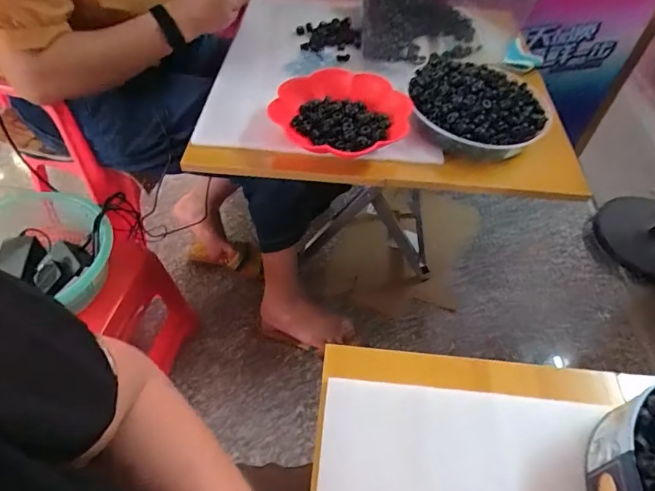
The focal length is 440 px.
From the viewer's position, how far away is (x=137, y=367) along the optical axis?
0.348m

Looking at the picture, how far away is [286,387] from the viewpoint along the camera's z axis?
947 millimetres

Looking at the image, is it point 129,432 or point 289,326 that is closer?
point 129,432

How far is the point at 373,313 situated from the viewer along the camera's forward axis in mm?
1090

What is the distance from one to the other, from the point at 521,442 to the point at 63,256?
66.6 centimetres

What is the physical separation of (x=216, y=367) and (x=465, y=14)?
0.924 m

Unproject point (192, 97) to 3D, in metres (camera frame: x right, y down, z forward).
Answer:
(-0.250, -0.275, 0.819)

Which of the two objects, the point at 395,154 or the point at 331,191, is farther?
the point at 331,191

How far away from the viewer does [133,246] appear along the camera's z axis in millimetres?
795

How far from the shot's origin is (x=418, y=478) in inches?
15.91

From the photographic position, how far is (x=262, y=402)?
932 millimetres

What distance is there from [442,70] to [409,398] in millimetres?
535

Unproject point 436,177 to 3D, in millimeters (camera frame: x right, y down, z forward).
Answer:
(164, -102, 664)

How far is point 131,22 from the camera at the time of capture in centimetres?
71.9

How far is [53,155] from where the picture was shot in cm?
90.8

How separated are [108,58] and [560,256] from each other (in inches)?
45.72

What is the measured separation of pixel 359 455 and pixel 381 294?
71.2 centimetres

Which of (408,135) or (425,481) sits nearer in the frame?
(425,481)

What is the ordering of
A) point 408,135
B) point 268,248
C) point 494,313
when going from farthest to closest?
point 494,313
point 268,248
point 408,135

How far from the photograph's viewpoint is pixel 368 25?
32.66 inches

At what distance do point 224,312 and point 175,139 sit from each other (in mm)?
426

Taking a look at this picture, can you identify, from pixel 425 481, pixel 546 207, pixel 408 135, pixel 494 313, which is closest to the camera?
pixel 425 481

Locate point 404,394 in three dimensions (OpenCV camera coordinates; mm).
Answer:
(74, 143, 425)
